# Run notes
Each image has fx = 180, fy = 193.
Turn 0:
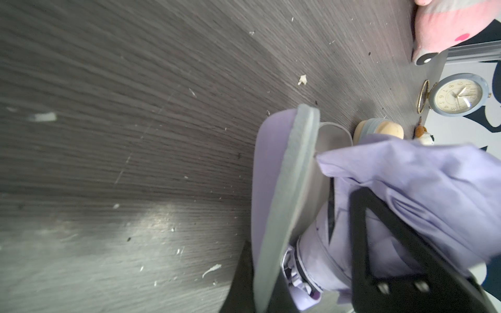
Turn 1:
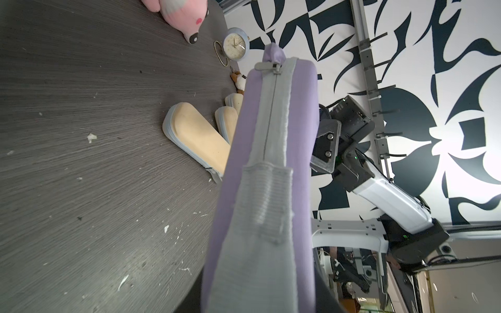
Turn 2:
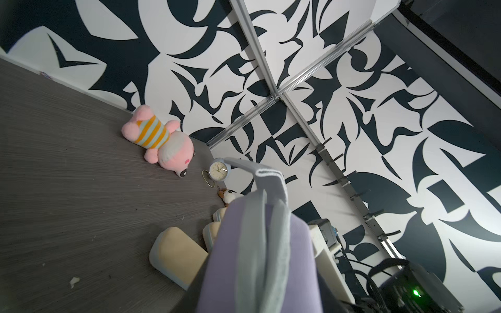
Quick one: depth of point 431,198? It's 62 cm away.
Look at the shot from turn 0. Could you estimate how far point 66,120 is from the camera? The camera is 7 cm from point 66,120.
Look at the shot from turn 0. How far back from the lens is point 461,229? Approximately 9 cm.
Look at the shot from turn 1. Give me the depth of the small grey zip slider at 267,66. About 11 cm.
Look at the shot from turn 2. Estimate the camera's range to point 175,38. 46 cm from the camera.
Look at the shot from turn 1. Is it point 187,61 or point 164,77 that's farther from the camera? Probably point 187,61.
